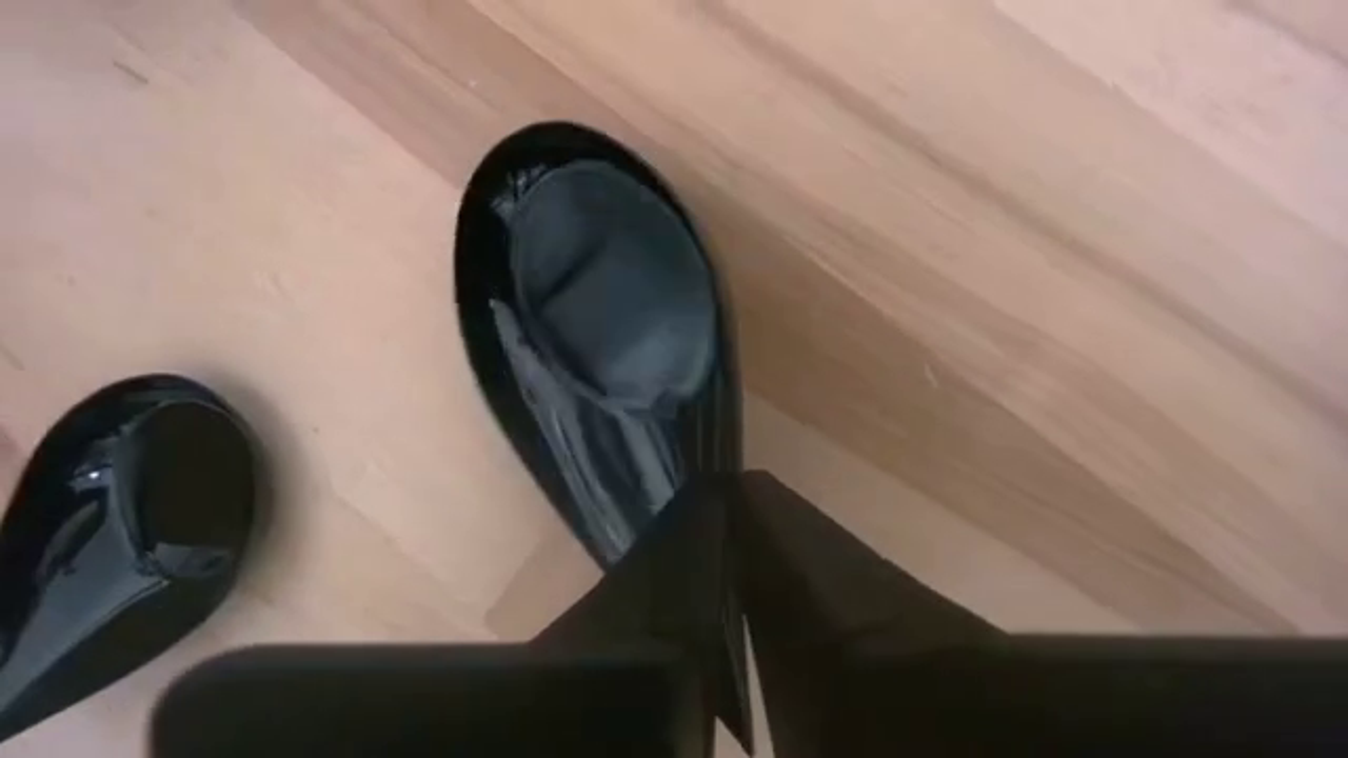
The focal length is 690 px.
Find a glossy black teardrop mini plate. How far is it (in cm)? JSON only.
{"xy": [133, 504], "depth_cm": 13.2}
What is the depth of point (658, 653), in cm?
3.6
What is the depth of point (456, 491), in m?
0.135
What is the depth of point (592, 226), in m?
0.114
